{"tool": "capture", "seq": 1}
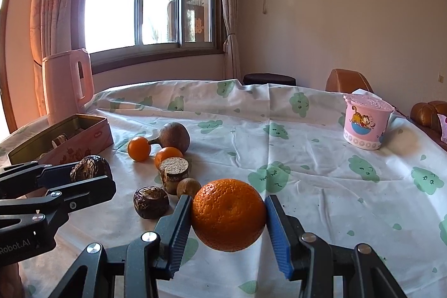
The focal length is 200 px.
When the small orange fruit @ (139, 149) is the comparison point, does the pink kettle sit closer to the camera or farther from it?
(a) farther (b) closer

(a)

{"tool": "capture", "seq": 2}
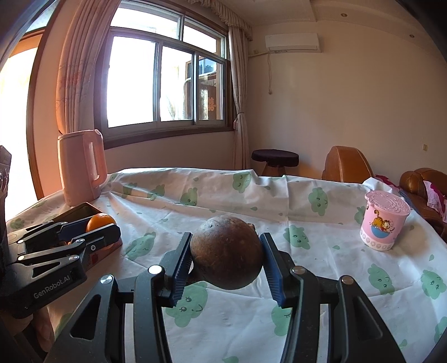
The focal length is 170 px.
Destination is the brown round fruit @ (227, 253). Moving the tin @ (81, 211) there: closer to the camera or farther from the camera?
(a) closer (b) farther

(a)

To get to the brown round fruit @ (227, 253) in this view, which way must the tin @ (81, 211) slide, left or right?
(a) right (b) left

(a)

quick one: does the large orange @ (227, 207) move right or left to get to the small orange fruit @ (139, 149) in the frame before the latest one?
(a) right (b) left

(b)

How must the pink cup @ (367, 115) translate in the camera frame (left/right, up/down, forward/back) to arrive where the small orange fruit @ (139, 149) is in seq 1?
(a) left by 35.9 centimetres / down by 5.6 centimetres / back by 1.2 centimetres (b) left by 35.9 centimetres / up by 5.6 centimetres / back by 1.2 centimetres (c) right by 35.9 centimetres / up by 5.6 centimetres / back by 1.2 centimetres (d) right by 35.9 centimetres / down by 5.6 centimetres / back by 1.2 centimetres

(a)

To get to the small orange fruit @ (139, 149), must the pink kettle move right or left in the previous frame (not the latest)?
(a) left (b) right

(b)

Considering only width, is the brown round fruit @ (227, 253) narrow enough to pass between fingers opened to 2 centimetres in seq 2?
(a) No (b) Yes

(a)

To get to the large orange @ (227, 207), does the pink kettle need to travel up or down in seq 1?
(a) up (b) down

(b)

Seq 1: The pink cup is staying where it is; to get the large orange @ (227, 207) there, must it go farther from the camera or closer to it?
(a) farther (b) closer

(a)

